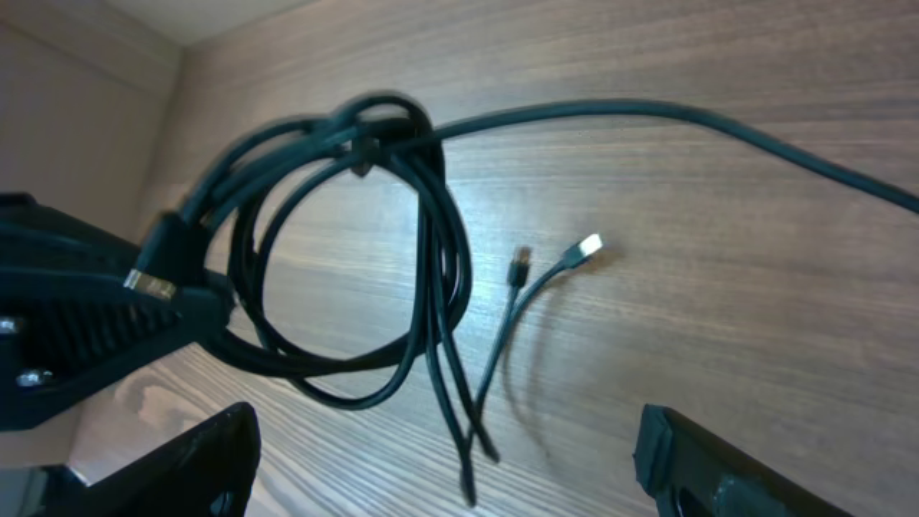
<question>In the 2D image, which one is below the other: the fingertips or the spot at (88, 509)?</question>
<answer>The spot at (88, 509) appears below the fingertips in the 2D image.</answer>
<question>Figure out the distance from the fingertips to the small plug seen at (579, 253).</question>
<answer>Measured from the fingertips, the small plug seen at (579, 253) is 0.29 m away.</answer>
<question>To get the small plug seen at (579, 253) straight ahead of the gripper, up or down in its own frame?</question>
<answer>To aim directly at the small plug seen at (579, 253), the end effector must shift, in its own frame, down.</answer>
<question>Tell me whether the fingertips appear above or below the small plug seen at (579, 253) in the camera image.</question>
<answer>In the camera image, the fingertips are below the small plug seen at (579, 253).</answer>
